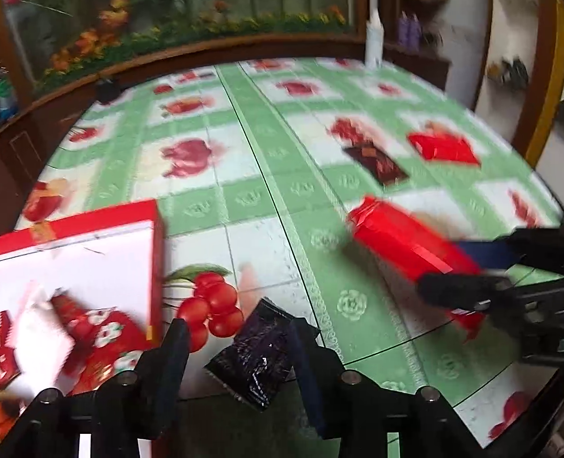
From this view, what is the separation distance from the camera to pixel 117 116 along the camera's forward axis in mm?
427

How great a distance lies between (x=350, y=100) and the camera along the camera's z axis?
44.0cm

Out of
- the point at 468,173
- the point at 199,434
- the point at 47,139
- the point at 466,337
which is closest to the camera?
the point at 199,434

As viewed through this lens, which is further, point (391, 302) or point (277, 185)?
point (277, 185)

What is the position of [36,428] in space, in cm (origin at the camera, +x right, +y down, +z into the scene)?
(-6.5, 5.4, 3.7)

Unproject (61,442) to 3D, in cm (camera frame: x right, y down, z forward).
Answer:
(-5.6, 5.6, 3.8)

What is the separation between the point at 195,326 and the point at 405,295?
0.152 metres

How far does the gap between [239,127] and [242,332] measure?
0.283 m

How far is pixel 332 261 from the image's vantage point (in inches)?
8.15

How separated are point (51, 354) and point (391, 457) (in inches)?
7.75

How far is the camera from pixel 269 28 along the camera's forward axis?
1121 mm

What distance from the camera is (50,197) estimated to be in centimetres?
26.4

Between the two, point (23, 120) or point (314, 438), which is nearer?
point (314, 438)

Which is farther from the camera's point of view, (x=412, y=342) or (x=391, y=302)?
(x=391, y=302)

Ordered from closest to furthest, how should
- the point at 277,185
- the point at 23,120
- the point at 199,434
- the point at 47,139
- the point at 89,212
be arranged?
the point at 199,434
the point at 89,212
the point at 277,185
the point at 23,120
the point at 47,139

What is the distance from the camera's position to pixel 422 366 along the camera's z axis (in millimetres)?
151

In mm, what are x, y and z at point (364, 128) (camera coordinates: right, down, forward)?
(121, -143, 363)

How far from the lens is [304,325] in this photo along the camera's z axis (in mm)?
112

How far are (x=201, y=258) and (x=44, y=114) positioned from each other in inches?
55.52

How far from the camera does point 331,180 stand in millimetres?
276

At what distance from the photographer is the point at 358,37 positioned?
4.071 feet

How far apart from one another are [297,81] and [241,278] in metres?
0.464

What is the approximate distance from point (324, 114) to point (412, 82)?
37.5 cm
